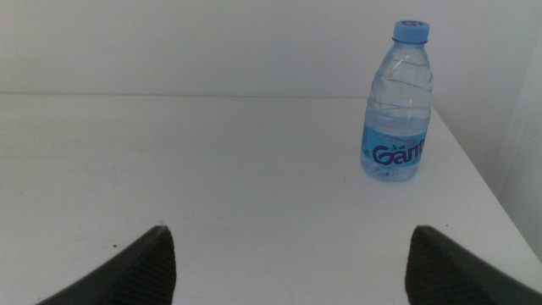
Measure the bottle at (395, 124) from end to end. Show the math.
True span: about 16.6 cm
Endpoints: (386, 181), (413, 21)
Span in the image = sqrt((413 - 386)^2 + (181 - 21)^2) = 162 px
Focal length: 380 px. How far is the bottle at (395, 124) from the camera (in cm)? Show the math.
Depth = focal length * true span / span in the image = 380 * 16.6 / 162 = 38.9 cm
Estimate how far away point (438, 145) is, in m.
0.50
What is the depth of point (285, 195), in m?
0.41
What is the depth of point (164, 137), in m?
0.52
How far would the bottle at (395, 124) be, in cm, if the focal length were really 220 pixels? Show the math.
Depth = focal length * true span / span in the image = 220 * 16.6 / 162 = 22.5 cm
